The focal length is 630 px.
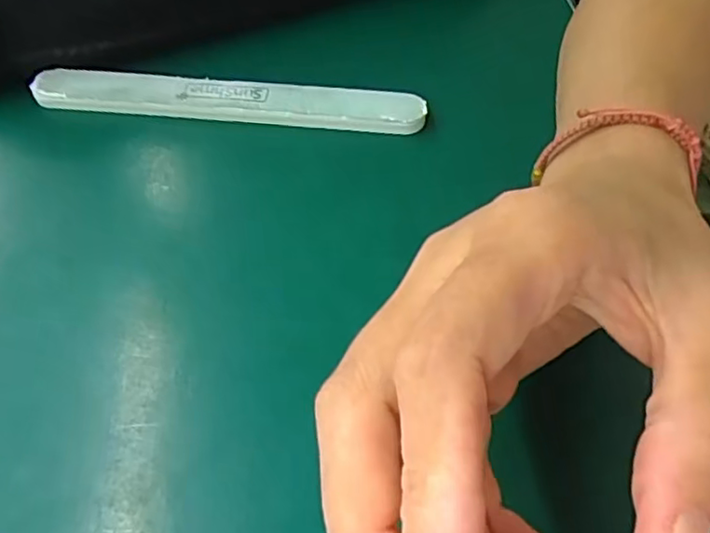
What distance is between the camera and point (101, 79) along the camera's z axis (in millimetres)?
283

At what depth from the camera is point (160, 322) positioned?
32.9 centimetres

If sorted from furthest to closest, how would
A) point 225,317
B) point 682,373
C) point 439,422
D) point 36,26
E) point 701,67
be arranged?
1. point 225,317
2. point 36,26
3. point 701,67
4. point 682,373
5. point 439,422

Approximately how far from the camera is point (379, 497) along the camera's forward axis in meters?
0.12

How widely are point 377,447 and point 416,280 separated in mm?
40

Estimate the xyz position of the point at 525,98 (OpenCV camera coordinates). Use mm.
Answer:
(87, -86, 321)

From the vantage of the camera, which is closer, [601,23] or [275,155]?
[601,23]

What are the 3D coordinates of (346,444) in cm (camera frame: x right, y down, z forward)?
(-0.2, 3.5, 12.2)

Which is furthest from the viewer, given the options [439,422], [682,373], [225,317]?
[225,317]

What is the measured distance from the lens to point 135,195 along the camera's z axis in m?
0.31

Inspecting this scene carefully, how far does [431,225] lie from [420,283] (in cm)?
17.2

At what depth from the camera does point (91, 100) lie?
27.9 cm

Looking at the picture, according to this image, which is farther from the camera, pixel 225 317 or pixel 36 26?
pixel 225 317

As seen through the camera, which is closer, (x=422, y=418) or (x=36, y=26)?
(x=422, y=418)

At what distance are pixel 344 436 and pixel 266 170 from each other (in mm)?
192

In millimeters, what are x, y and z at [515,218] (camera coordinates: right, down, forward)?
(34, -10, 132)

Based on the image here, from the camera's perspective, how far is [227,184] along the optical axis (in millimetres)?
300

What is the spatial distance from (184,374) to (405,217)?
0.14 metres

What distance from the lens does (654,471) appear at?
0.12 metres

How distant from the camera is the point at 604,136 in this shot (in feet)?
0.67

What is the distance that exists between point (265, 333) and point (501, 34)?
205mm

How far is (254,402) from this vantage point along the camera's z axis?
0.33 meters
